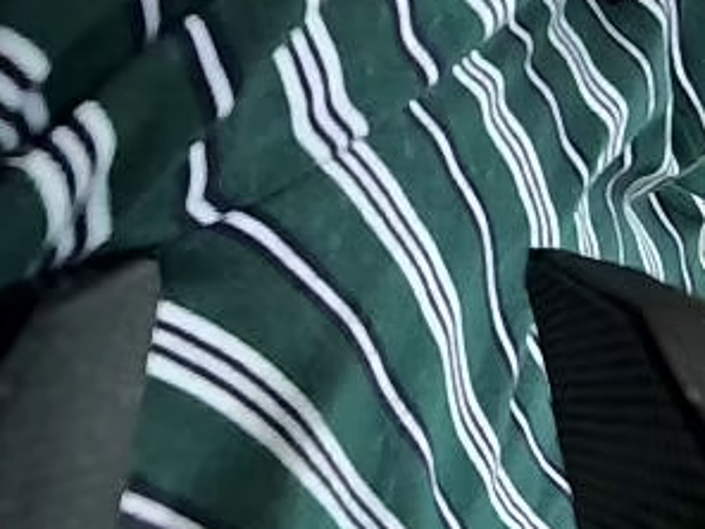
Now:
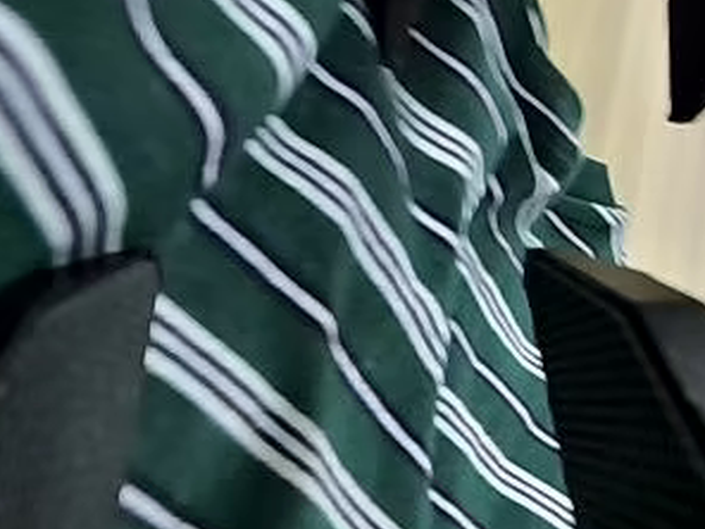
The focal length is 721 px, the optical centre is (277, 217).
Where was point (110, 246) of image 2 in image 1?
on the gripper
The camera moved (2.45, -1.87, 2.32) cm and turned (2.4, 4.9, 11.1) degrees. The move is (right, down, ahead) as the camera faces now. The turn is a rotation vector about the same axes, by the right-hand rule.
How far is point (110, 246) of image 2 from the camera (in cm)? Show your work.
Same point in image 1: it moves with the camera, so can't triangulate
Depth ≈ 9.7 cm
